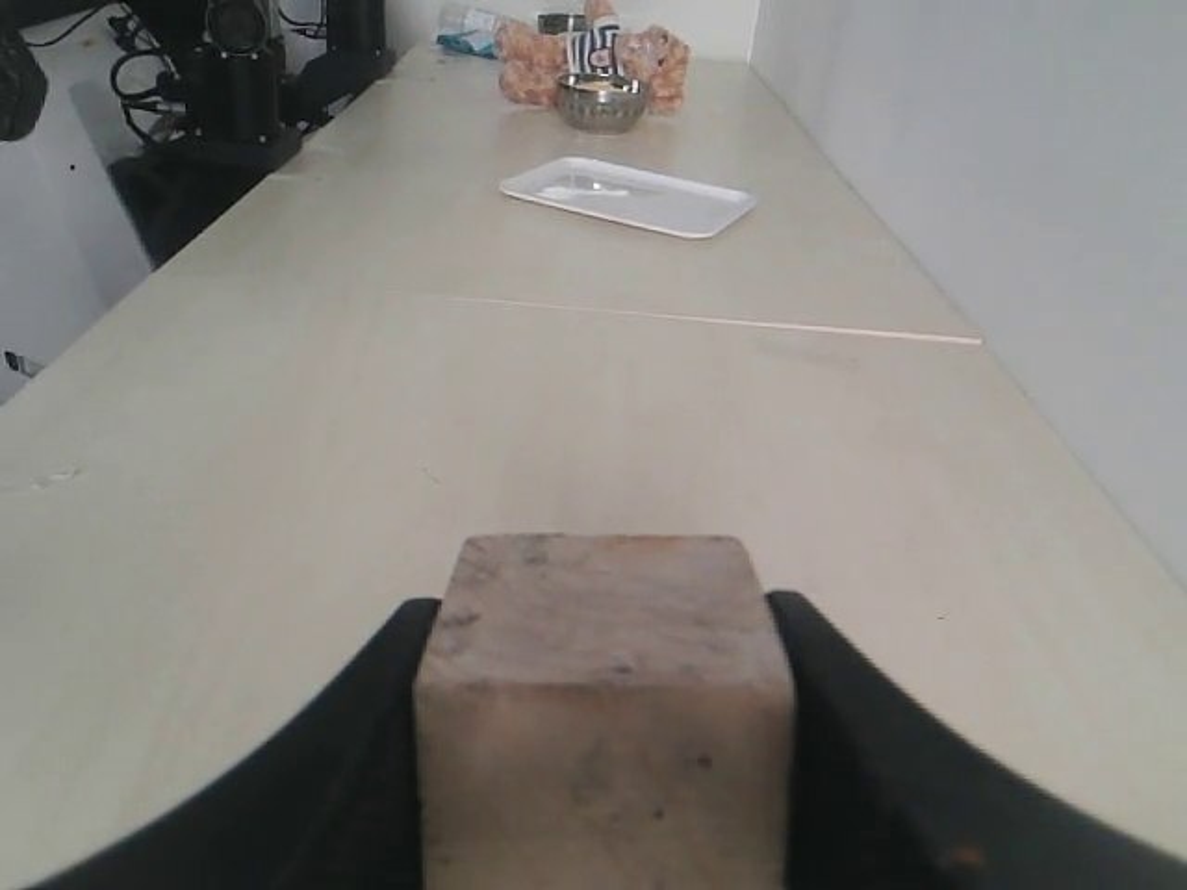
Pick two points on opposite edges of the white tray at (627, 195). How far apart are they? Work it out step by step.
Physical size ≈ 26.6 cm
Edge pixels: (520, 174), (736, 220)
Size in pixels = √((736 - 520)² + (220 - 174)²) = 221 px
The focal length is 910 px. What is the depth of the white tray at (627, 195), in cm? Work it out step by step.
Distance = focal length · physical size / size in pixels = 910 · 26.6 / 221 = 109.5 cm
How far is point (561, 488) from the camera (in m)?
0.545
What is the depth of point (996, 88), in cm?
76.2
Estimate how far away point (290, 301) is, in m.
0.737
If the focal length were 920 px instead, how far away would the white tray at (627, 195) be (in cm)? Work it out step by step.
Distance = focal length · physical size / size in pixels = 920 · 26.6 / 221 = 110.7 cm
